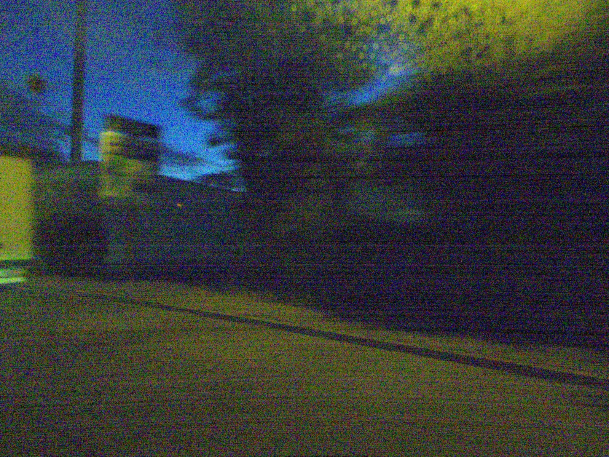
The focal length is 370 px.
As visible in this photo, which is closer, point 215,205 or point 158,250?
point 158,250

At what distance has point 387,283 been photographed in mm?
7441

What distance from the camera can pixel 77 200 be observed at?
16.3 m

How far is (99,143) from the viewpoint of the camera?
12.7 meters

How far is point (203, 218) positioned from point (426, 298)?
16.7 metres

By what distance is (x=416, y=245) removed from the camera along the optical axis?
6.56 metres

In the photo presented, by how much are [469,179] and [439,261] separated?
1.72m

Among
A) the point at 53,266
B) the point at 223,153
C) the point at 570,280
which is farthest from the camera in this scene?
the point at 53,266

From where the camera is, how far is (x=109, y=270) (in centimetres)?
1632

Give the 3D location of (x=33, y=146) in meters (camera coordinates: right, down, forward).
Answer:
(-19.45, -5.69, 27.82)

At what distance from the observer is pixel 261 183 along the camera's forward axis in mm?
10566

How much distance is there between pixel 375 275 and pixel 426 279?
1535 millimetres

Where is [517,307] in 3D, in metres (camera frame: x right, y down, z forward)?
(3.14, 1.12, 5.35)

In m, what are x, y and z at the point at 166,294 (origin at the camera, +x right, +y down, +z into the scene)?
(-3.39, 1.57, 9.30)

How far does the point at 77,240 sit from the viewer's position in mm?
14595

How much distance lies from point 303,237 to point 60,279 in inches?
366

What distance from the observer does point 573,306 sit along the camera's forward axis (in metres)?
4.94

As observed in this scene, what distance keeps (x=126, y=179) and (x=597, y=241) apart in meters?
13.4

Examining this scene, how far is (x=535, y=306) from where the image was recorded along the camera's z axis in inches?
207

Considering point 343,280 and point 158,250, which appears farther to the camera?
point 158,250

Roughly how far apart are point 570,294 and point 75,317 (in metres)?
8.41

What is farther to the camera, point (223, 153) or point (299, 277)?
point (223, 153)

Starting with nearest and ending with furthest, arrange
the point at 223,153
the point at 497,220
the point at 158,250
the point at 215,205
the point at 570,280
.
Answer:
the point at 570,280 → the point at 497,220 → the point at 223,153 → the point at 158,250 → the point at 215,205
